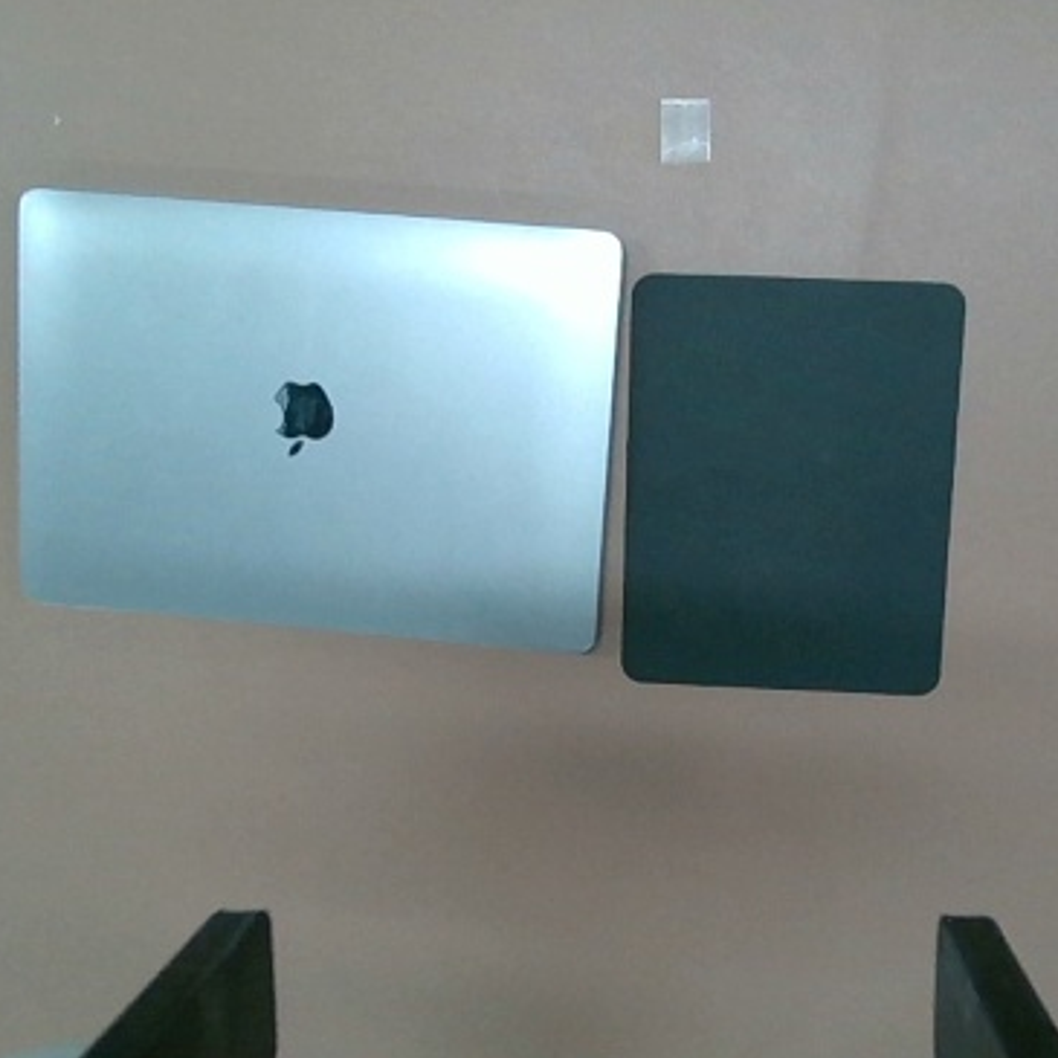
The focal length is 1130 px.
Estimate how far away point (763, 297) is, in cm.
55.2
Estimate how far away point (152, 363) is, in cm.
56.3
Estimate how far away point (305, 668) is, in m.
0.59
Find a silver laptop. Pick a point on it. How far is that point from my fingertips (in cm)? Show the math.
Where the fingertips would meet: pixel (608, 941), depth ≈ 16.4 cm
Silver laptop: pixel (331, 418), depth ≈ 56.2 cm
Ahead = object depth - fingertip depth = 56.2 - 16.4 = 39.8 cm
Right of the fingertips ≈ -16.3 cm
Down from the fingertips ≈ -11.1 cm
Total distance = √(ahead² + right² + down²) = √(39.8² + (-16.3)² + (-11.1)²) = 44.4 cm
